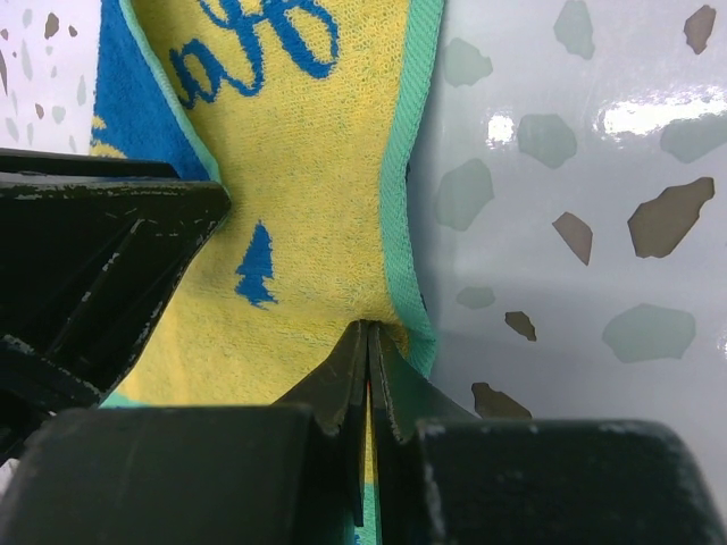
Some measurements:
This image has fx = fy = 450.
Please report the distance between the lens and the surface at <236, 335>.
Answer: Relative to the camera, the surface at <236, 335> sits at a depth of 187 millimeters.
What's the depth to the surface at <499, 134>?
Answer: From where the picture was taken, the surface at <499, 134> is about 117 millimeters away.
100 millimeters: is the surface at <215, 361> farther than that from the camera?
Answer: yep
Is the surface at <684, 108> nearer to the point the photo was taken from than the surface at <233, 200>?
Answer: yep
